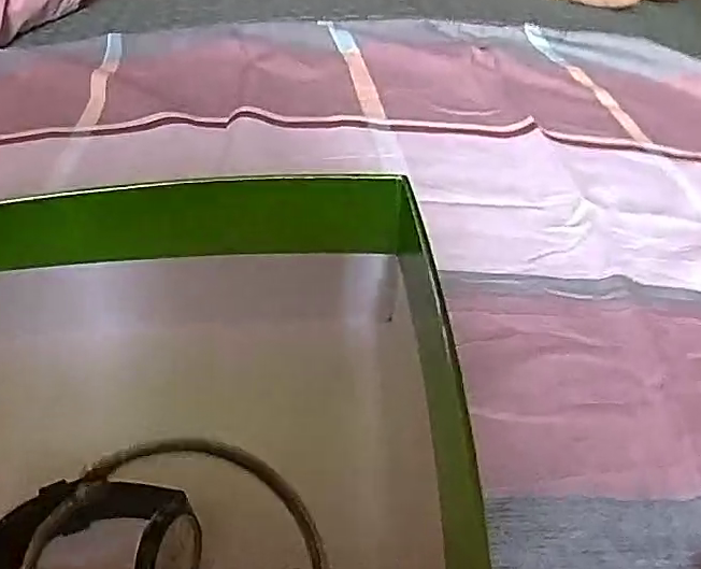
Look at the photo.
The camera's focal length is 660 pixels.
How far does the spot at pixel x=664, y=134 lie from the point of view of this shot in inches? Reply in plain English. Measured from the camera, the spot at pixel x=664, y=134 is 18.4in away.
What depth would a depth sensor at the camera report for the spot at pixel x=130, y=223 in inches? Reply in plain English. The scene depth at the spot at pixel x=130, y=223 is 9.5in.
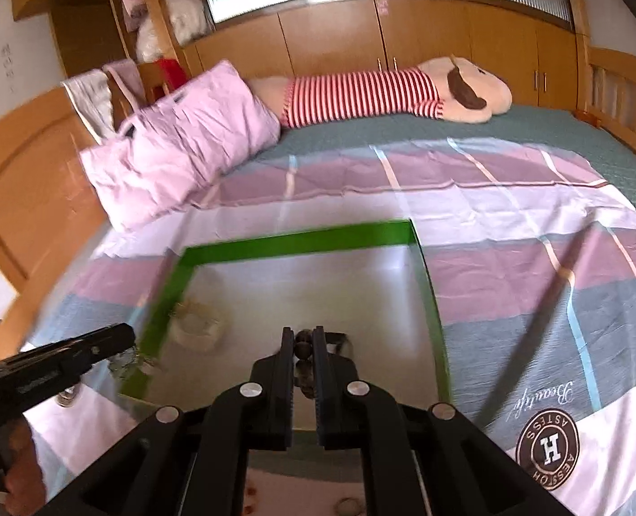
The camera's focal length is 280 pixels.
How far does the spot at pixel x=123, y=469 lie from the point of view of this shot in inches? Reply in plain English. Measured from the camera, the spot at pixel x=123, y=469 is 1.6in away.
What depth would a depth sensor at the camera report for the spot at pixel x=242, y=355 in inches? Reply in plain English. The scene depth at the spot at pixel x=242, y=355 is 11.0in.
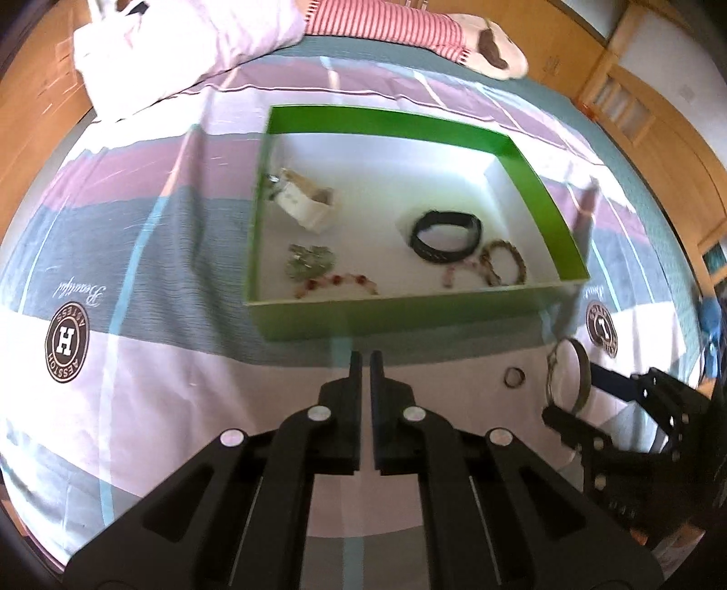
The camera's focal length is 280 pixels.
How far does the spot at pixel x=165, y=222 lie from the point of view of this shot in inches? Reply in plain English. Measured from the camera, the spot at pixel x=165, y=222 is 8.7in away.
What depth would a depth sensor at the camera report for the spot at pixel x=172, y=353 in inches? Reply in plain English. The scene depth at the spot at pixel x=172, y=353 is 6.8in.
